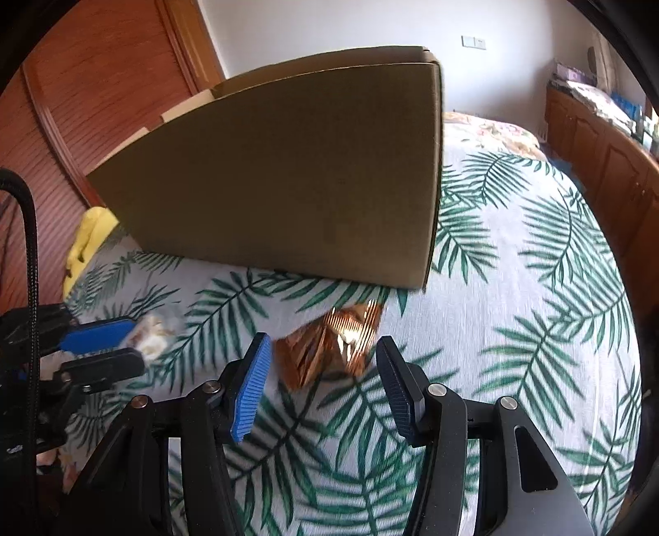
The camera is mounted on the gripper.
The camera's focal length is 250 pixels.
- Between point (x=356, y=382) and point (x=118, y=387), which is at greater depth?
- Point (x=118, y=387)
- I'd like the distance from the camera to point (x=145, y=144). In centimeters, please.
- 10.3 centimeters
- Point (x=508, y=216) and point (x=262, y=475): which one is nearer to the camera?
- Point (x=262, y=475)
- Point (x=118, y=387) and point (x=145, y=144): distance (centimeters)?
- 18.2 centimeters
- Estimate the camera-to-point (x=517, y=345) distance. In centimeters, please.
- 10.7 centimeters
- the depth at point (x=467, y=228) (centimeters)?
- 16.6 centimeters
